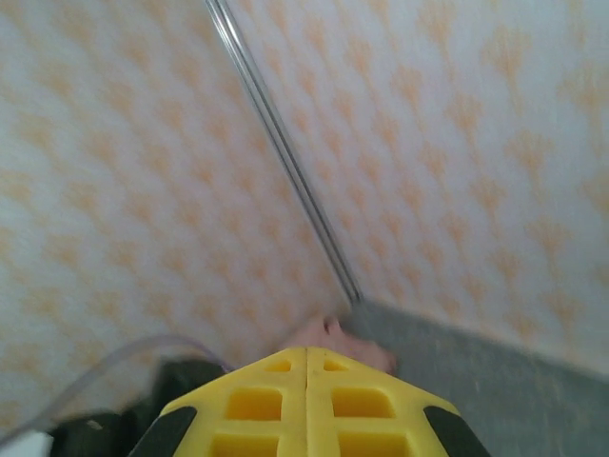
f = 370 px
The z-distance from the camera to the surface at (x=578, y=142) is 0.409 m.
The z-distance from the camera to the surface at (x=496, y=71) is 0.433 m.
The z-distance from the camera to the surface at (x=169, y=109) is 0.709 m.
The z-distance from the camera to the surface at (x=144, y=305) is 0.706 m.
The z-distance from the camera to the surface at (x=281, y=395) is 0.069 m.
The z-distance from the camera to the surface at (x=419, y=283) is 0.769 m.
